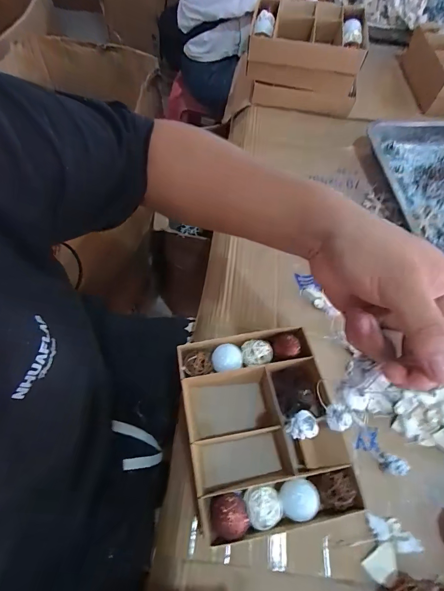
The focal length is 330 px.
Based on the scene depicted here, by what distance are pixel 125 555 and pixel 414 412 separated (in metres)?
0.399

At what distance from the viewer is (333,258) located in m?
0.234

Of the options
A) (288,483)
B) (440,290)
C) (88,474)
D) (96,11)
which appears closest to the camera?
(440,290)

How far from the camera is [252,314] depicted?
481 millimetres

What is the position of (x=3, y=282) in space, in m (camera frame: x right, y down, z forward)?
(-0.165, -0.009, 0.241)

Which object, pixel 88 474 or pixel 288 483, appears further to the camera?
pixel 88 474

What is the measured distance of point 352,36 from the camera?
1.972 ft

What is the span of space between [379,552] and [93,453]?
1.105ft

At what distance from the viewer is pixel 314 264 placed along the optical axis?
257 millimetres

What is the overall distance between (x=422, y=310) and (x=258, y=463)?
10.95 inches

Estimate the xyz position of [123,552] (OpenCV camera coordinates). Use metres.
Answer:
(-0.124, 0.322, 0.402)

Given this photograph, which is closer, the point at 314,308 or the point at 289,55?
the point at 314,308

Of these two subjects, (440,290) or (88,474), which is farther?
(88,474)

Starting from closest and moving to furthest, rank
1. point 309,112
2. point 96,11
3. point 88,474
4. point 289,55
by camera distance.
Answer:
point 88,474 < point 289,55 < point 309,112 < point 96,11

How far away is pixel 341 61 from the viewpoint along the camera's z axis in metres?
0.578

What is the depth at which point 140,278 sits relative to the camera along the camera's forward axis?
3.121 feet

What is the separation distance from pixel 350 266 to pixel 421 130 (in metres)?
0.586

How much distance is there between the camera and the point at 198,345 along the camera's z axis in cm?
40.4

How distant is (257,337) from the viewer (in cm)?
41.9

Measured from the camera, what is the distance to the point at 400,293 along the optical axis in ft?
0.641

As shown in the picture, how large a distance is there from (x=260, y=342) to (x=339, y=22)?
24.39 inches

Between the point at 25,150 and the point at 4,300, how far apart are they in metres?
0.109

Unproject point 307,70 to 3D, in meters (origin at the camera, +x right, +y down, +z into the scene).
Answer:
(0.157, -0.413, 0.608)
